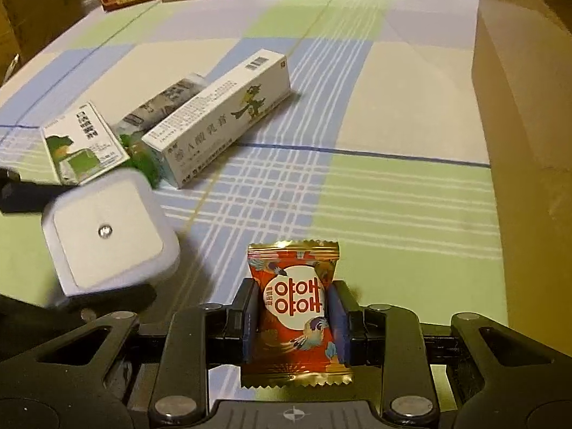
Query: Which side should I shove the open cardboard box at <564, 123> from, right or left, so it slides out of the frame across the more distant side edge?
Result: right
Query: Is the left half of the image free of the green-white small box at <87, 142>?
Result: no
